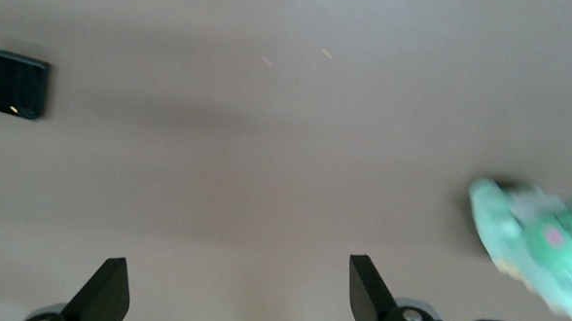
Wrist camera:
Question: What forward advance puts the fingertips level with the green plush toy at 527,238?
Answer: Projected onto the approach axis, the distance from the fingertips to the green plush toy at 527,238 comes to 10 in.

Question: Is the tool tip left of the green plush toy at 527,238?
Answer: yes

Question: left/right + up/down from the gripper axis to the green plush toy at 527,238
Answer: To center the green plush toy at 527,238 on the tool axis, the gripper moves 13 in right and 4 in down.

